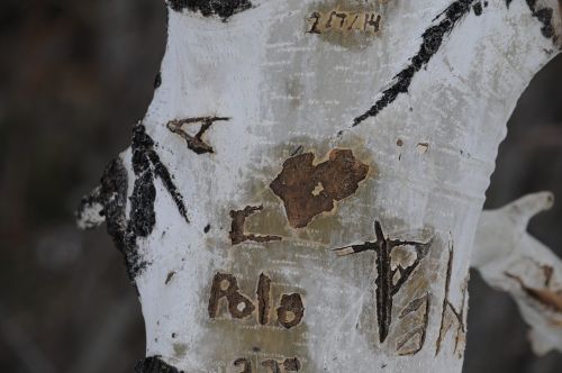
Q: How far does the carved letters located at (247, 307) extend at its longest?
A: 6.2 cm
